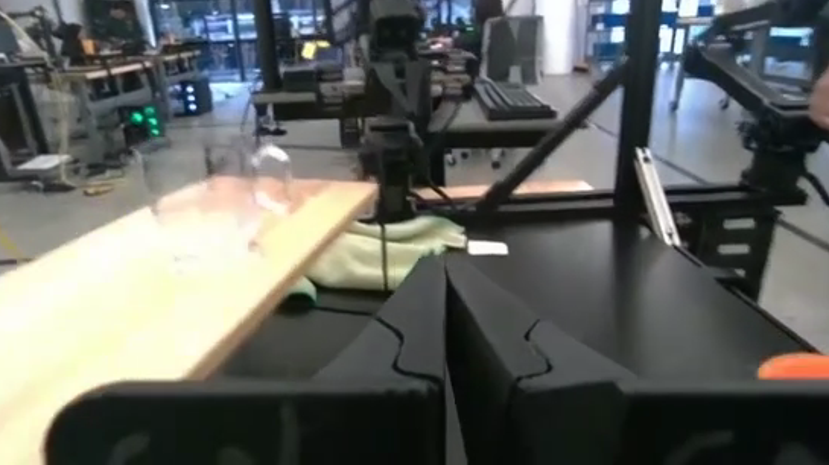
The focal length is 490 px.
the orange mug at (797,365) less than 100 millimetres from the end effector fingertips no
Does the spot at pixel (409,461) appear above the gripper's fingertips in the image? no
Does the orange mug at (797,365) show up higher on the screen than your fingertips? no
